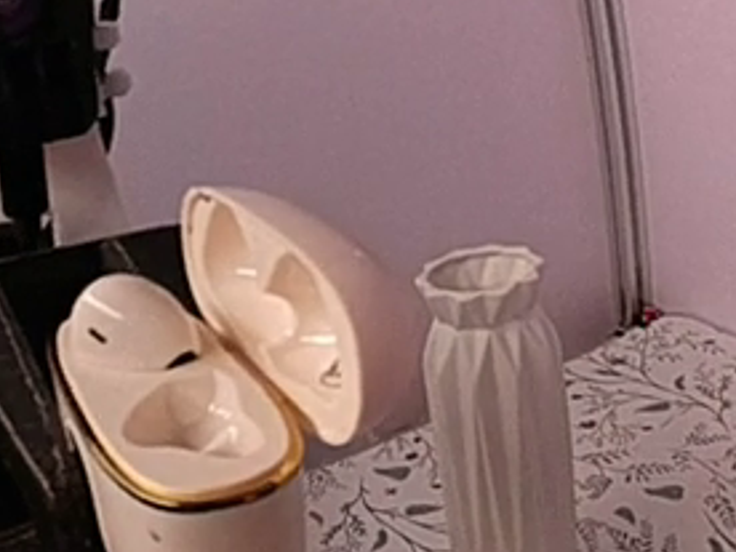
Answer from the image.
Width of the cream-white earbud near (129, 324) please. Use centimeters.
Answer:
1.7 centimeters
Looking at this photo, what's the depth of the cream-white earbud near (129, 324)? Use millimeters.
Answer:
118 millimeters
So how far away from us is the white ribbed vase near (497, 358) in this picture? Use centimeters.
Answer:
46.6 centimeters
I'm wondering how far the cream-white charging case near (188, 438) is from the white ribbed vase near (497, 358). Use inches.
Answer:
15.1 inches
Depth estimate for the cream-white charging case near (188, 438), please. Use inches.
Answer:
4.3 inches
